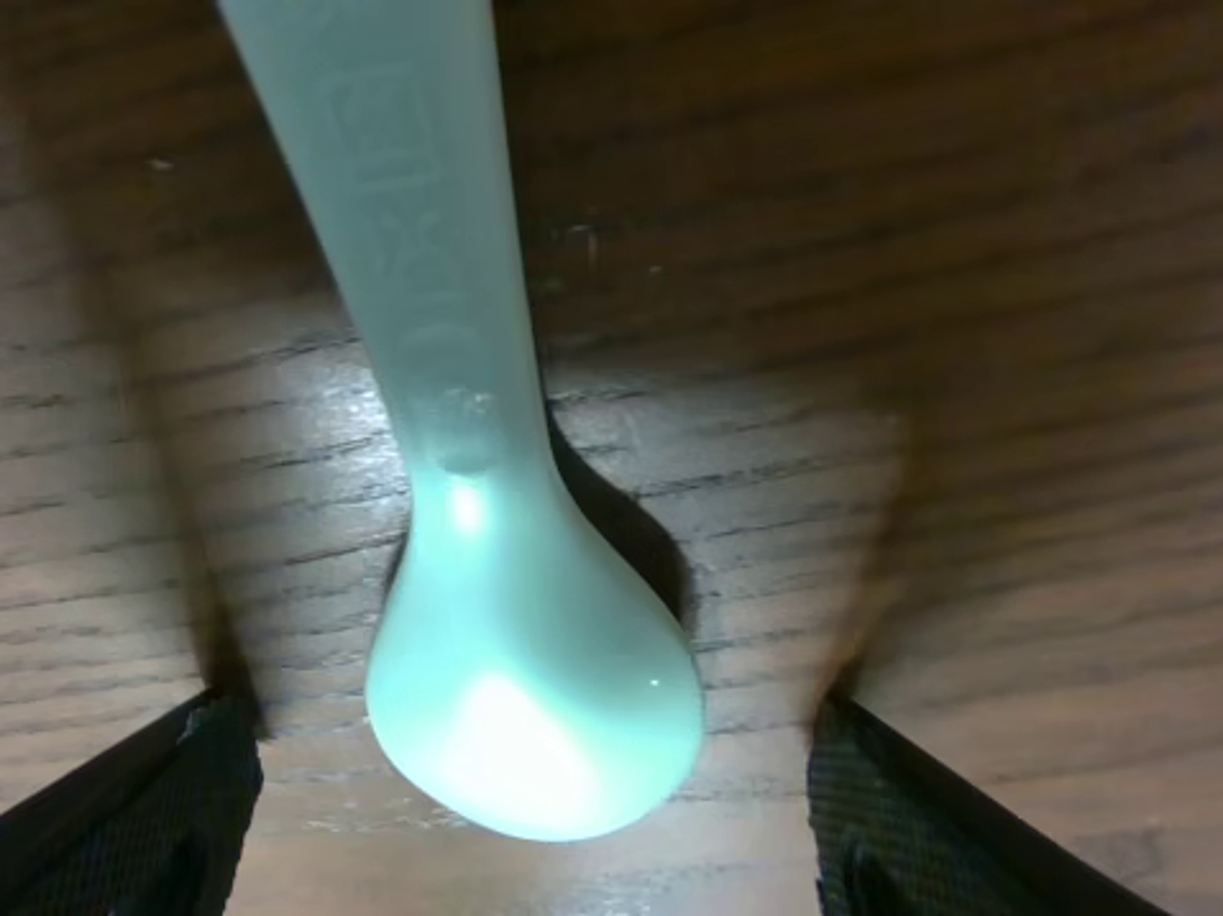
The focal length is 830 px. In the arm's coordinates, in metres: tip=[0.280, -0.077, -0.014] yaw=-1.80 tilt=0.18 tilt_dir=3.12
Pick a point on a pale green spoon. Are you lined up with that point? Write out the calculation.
Pale green spoon: pixel (536, 692)
Spot straight below the gripper: (517, 762)
Offset right in the picture ≈ 0.002 m
Offset up in the picture ≈ 0.020 m
Picture right, in the arm's axes = (cos(yaw), sin(yaw)) = (cos(-1.80), sin(-1.80)) = (-0.227, -0.974)
Picture up, in the arm's axes = (-sin(yaw), cos(yaw)) = (0.974, -0.227)
Move = offset right * picture right + offset up * picture up = 0.002 * (-0.227, -0.974) + 0.020 * (0.974, -0.227) = (0.019, -0.006) m
Goal = tip + move = (0.280, -0.077) + (0.019, -0.006) = (0.299, -0.083) m
Distance to move = sqrt(0.019^2 + (-0.006)^2) = 0.01992 m
Lined up (within 0.02 m)? 0.01992 < 0.02, so yes
